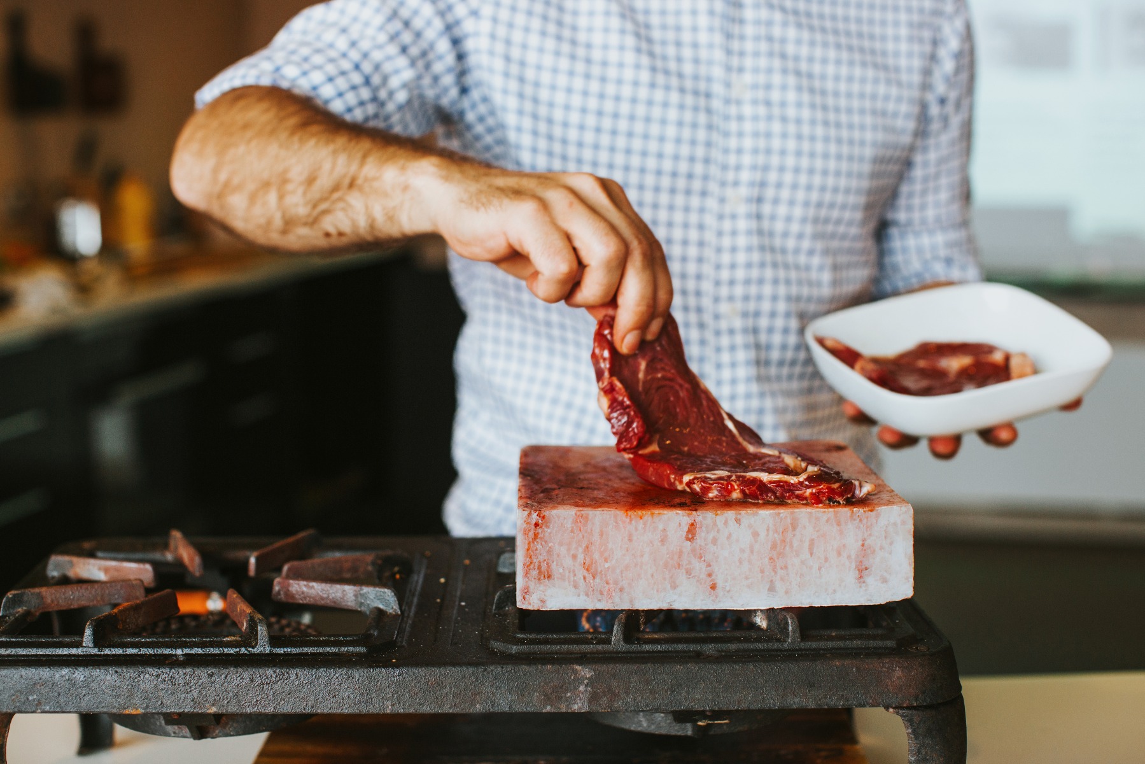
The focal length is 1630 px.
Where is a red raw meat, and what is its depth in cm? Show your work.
Pixel: (697, 431)
Endpoints: (592, 362), (846, 502)
Apparent size = √((846 - 592)² + (502 - 362)²) = 290 px
True size ≈ 14.6 cm
Distance = focal length · true size / apparent size = 1630 · 14.6 / 290 = 82.1 cm
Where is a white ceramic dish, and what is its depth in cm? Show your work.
Pixel: (964, 322)
Endpoints: (811, 354), (1110, 354)
Apparent size = 1110 - 811 = 299 px
True size ≈ 18.5 cm
Distance = focal length · true size / apparent size = 1630 · 18.5 / 299 = 100.9 cm
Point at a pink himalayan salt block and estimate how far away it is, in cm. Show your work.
Pixel: (699, 541)
Endpoints: (517, 530), (911, 551)
Apparent size = √((911 - 517)² + (551 - 530)²) = 395 px
True size ≈ 18.5 cm
Distance = focal length · true size / apparent size = 1630 · 18.5 / 395 = 76.3 cm
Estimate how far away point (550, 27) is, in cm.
100.4
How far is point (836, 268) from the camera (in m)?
1.086
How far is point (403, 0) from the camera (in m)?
0.988
